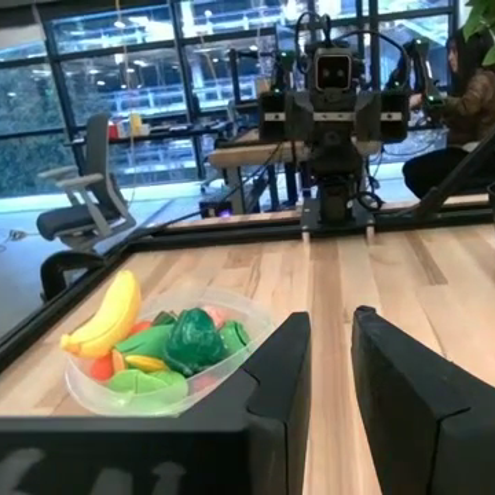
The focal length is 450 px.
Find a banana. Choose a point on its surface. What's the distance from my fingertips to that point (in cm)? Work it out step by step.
Where the fingertips would meet: at (327, 330), depth ≈ 11.0 cm
Banana: at (91, 343), depth ≈ 38.0 cm
Forward = object depth − fingertip depth = 38.0 − 11.0 = 27.0 cm
Right of the fingertips ≈ -17.7 cm
Down from the fingertips ≈ 5.9 cm
Total distance = √(forward² + right² + down²) = √(27.0² + (-17.7)² + 5.9²) = 32.8 cm
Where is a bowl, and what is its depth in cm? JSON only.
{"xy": [109, 403], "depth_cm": 32.5}
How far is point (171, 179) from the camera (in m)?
4.475
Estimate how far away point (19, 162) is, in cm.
459.3
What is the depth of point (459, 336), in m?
0.438
